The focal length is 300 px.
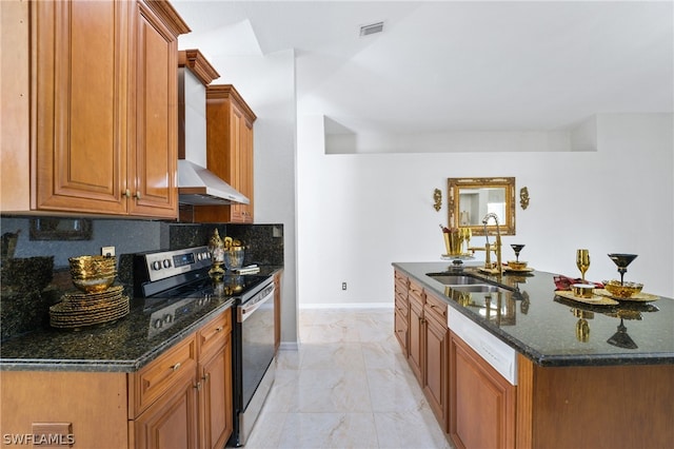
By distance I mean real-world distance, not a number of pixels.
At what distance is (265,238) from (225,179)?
33.1 inches

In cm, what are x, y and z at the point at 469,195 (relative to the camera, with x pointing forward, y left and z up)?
(472, -209, 46)

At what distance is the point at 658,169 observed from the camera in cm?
466

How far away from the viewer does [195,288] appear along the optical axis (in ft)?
6.33

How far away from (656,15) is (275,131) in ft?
12.3

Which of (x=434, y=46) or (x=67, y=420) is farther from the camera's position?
(x=434, y=46)

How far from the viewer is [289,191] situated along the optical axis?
3129 millimetres

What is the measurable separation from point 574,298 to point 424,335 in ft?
3.08

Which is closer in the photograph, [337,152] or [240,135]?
[240,135]

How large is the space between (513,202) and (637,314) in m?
3.84

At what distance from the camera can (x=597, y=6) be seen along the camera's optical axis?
2600 mm

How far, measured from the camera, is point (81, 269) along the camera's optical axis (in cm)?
118

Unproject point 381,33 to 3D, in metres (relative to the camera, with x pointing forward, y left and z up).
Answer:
(2.82, -0.42, 1.81)

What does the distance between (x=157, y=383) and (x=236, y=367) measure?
716 millimetres

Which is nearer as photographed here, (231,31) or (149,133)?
(149,133)

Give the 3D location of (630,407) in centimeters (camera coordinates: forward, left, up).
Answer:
(93, -91, -57)

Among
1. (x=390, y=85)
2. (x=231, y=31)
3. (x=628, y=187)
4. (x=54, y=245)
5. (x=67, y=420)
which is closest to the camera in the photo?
(x=67, y=420)

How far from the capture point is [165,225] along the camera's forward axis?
211cm

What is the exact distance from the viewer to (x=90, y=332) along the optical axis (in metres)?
1.10

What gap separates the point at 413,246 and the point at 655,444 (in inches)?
149

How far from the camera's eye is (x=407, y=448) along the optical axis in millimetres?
1698

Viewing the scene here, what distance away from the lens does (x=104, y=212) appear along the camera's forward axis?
1.11m

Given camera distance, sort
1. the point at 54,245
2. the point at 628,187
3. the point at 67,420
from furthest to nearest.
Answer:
1. the point at 628,187
2. the point at 54,245
3. the point at 67,420
